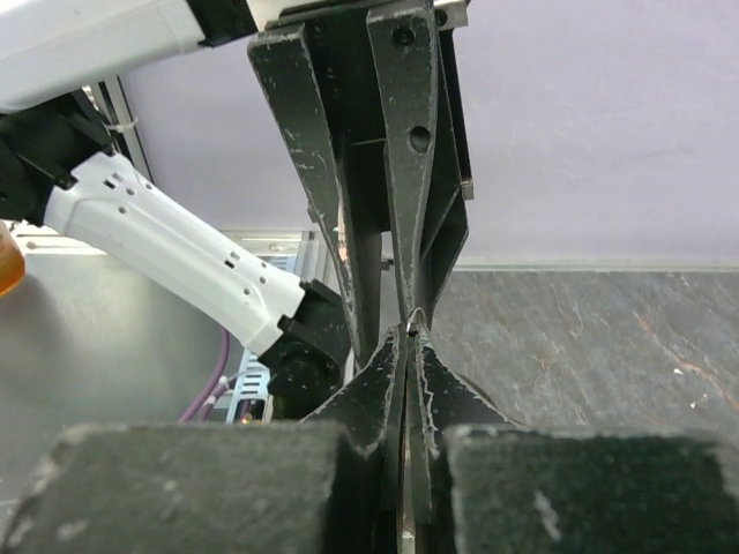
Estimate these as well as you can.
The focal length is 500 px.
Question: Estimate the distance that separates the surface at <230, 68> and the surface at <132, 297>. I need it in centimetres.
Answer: 31.2 centimeters

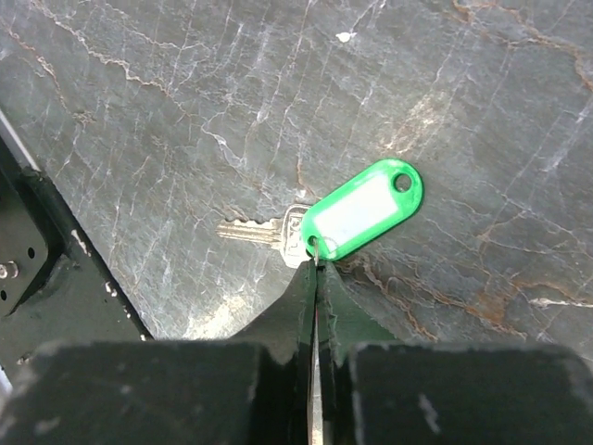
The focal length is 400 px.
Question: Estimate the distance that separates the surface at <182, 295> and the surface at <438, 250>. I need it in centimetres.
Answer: 11.8 centimeters

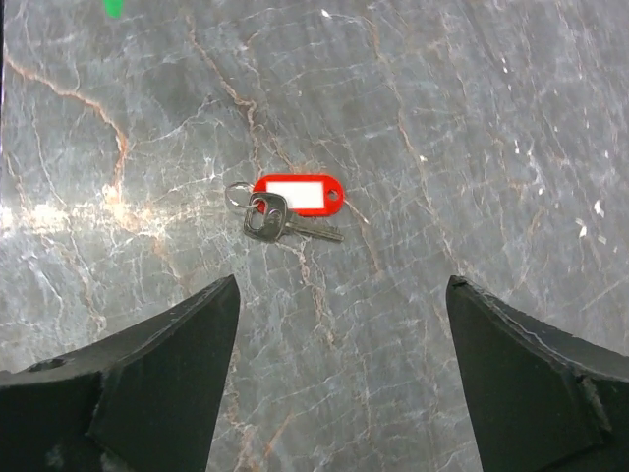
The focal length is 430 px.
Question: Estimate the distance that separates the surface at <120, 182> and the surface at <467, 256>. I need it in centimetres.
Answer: 19.0 centimeters

